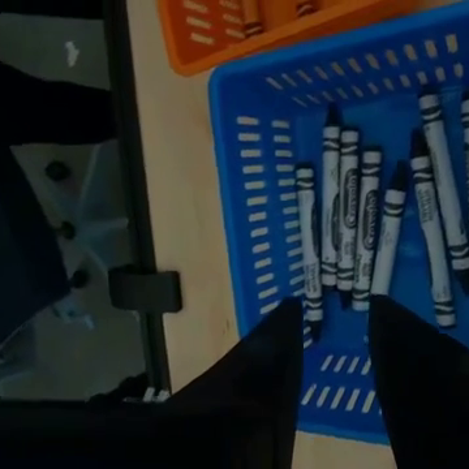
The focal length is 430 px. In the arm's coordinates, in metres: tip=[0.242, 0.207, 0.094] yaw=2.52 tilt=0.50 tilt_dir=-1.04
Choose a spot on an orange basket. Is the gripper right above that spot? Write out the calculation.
Orange basket: pixel (207, 41)
Where the gripper would land: (415, 243)
Gap right in the picture ≈ -0.089 m
Gap up in the picture ≈ 0.091 m
Picture right, in the arm's axes = (cos(yaw), sin(yaw)) = (cos(2.52), sin(2.52)) = (-0.813, 0.582)
Picture up, in the arm's axes = (-sin(yaw), cos(yaw)) = (-0.582, -0.813)
Move = gap right × picture right + gap up × picture up = -0.089 × (-0.813, 0.582) + 0.091 × (-0.582, -0.813) = (0.019, -0.126) m
Goal = tip + move = (0.242, 0.207) + (0.019, -0.126) = (0.261, 0.081) m
Length of the move = √(0.019² + (-0.126)²) = 0.127 m
Lined up (within 0.02 m)? 0.127 ≥ 0.02, so no
